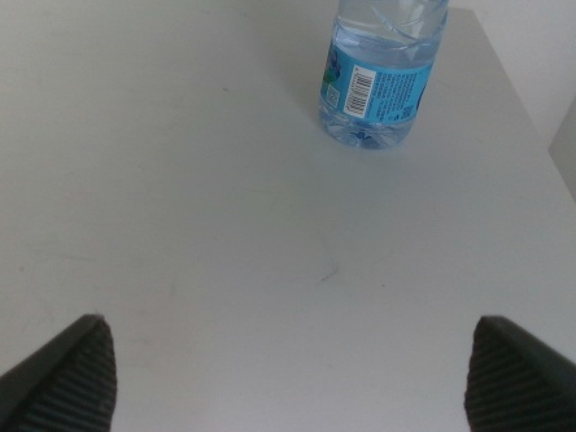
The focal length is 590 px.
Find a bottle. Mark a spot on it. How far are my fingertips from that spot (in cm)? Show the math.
Where the fingertips would meet: pixel (296, 353), depth ≈ 11.9 cm
Bottle: pixel (389, 22), depth ≈ 33.6 cm
Forward = object depth − fingertip depth = 33.6 − 11.9 = 21.7 cm
Right of the fingertips ≈ 6.5 cm
Down from the fingertips ≈ -13.1 cm
Straight-line distance = √(forward² + right² + down²) = √(21.7² + 6.5² + (-13.1)²) = 26.2 cm
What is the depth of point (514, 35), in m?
0.602
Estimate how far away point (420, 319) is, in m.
0.291
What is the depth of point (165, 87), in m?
0.417
